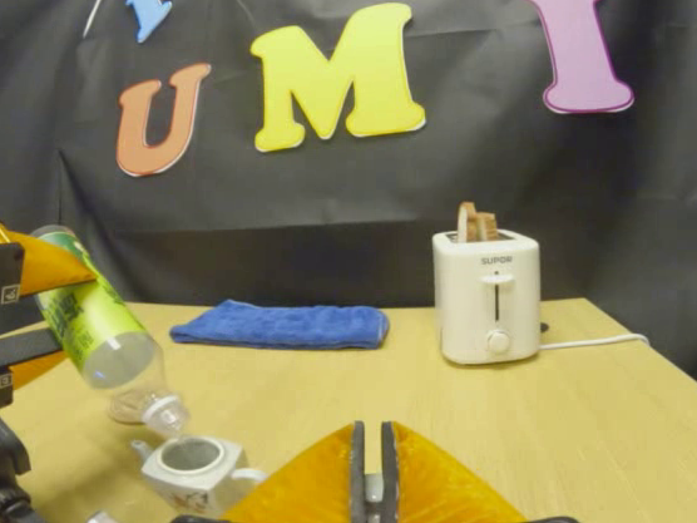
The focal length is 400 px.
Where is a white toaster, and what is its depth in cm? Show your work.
Position in the image: (484, 272)
Opposite edges: (436, 299), (540, 295)
Size in the image = √((540 - 436)² + (299 - 295)²) = 104 px
Real size ≈ 12.4 cm
Depth = focal length × real size / size in the image = 400 × 12.4 / 104 = 47.7 cm
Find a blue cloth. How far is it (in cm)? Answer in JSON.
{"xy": [233, 325], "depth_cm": 60.1}
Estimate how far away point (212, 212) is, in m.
0.789
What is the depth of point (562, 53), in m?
0.533
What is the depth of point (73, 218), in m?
0.944
